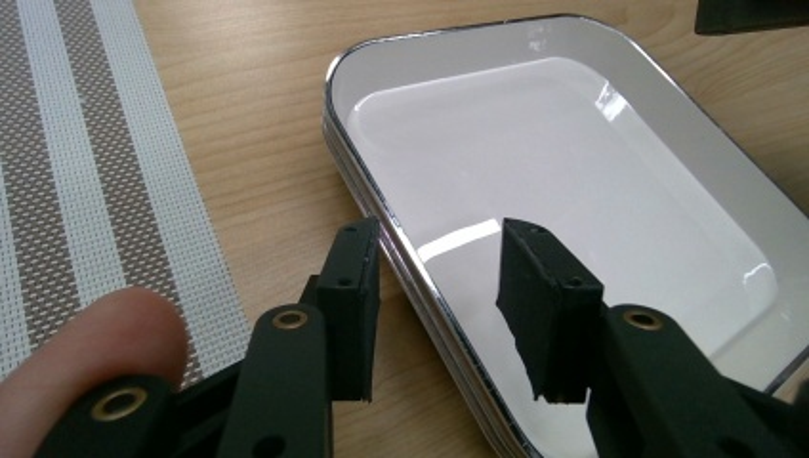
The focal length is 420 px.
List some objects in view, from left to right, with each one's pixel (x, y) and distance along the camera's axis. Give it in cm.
gray striped placemat: [100, 195], 12.5 cm
black plastic part: [128, 416], 5.9 cm
black plastic part: [281, 403], 6.0 cm
black plastic part: [348, 285], 8.6 cm
black plastic part: [550, 302], 8.7 cm
white enamel tray: [567, 126], 18.5 cm
black plastic part: [666, 397], 6.1 cm

